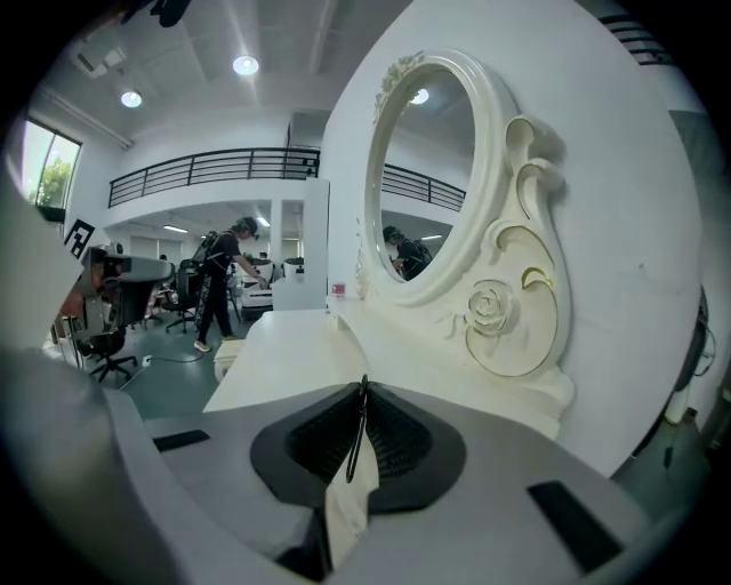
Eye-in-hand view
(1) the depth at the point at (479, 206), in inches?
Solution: The depth is 7 in.
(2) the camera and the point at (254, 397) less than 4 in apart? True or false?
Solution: False
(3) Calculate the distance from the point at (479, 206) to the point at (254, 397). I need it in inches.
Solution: 18 in or so.
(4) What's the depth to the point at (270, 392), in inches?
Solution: The point at (270, 392) sits about 11 in away.
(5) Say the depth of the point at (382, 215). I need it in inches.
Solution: It's roughly 22 in from the lens.
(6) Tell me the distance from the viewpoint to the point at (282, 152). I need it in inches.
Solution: The camera is 119 in from the point at (282, 152).
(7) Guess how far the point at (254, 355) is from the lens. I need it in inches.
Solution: The camera is 15 in from the point at (254, 355).
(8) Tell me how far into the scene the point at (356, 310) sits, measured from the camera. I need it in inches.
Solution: 21 in, roughly.
